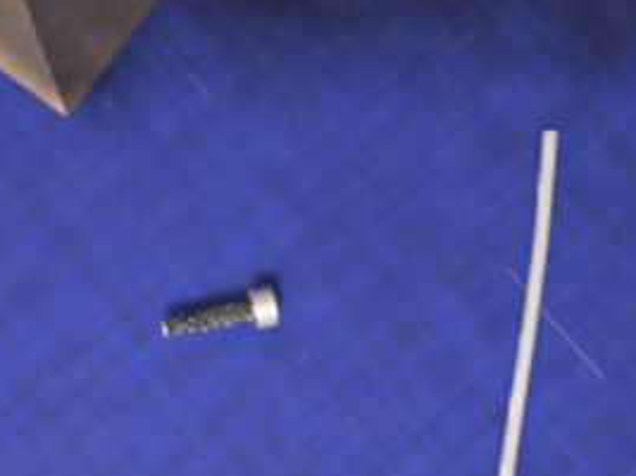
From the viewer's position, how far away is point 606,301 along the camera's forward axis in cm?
27.5

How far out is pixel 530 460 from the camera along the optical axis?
10.39 inches

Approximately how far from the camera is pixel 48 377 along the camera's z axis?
0.24m

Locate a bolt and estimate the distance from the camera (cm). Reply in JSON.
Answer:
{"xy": [229, 312], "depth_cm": 24.5}

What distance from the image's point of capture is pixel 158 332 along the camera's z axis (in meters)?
0.25

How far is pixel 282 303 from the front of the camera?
25.6 centimetres
